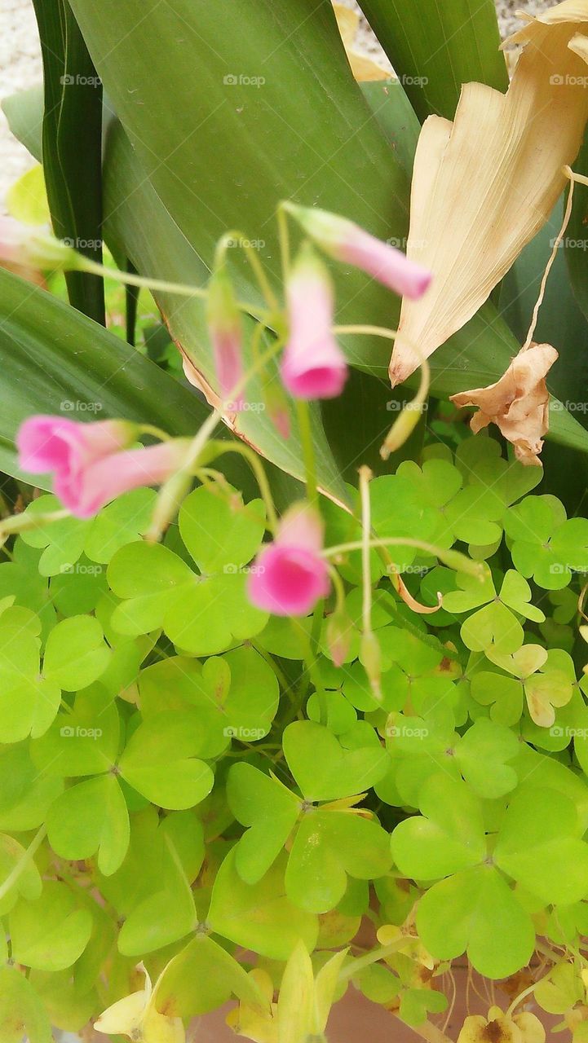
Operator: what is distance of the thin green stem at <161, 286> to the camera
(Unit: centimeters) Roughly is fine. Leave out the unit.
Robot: 16
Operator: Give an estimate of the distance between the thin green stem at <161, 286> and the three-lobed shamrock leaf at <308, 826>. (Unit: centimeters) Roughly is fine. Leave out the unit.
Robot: 14
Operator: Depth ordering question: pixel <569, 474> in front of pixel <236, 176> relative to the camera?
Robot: No.
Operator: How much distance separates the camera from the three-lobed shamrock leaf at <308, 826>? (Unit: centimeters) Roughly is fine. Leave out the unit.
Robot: 26
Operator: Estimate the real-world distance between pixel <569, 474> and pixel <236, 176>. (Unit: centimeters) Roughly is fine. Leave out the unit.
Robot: 15
